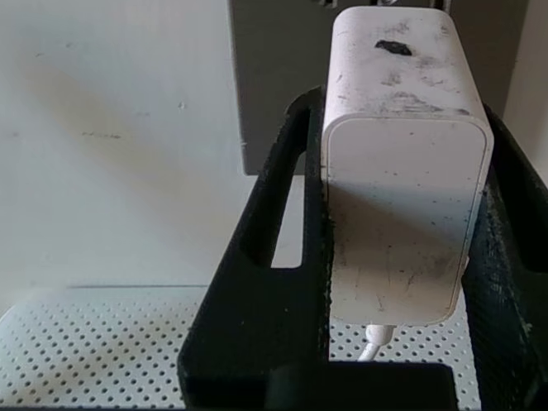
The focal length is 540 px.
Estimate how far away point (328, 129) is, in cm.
9.3
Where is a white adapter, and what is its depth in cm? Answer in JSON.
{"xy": [407, 135], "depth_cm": 9.2}
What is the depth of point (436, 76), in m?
0.102
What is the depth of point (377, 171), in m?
0.097
